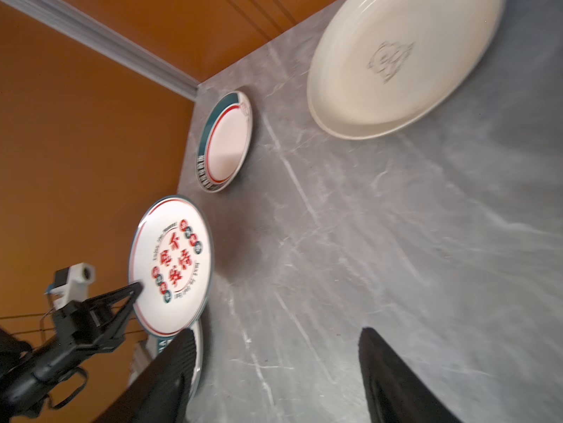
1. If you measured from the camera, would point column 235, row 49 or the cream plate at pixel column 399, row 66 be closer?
the cream plate at pixel column 399, row 66
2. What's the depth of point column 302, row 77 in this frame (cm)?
38.1 cm
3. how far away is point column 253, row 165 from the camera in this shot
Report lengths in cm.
43.4 cm
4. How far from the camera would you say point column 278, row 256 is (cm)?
35.7 cm
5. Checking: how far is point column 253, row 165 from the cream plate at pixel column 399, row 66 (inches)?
10.2 in
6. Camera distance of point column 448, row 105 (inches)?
9.1 in
